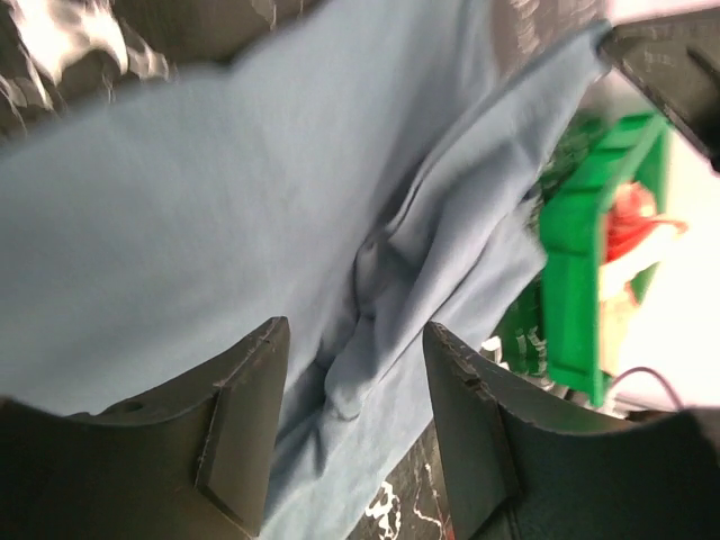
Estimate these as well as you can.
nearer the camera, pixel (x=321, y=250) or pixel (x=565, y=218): pixel (x=321, y=250)
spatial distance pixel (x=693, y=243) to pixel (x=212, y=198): 0.772 meters
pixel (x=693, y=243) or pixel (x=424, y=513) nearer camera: pixel (x=424, y=513)
